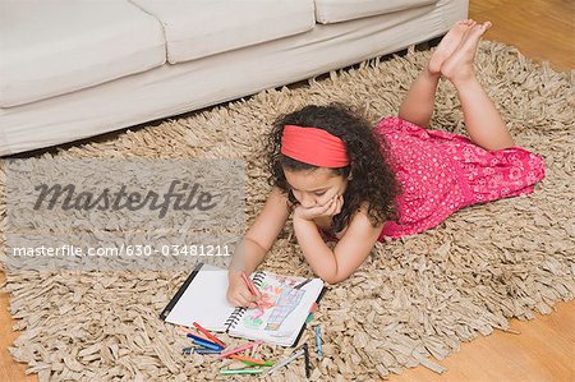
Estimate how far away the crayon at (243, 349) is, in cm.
370.0
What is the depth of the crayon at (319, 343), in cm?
371.2
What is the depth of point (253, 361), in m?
3.660
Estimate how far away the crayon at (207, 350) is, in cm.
369.8
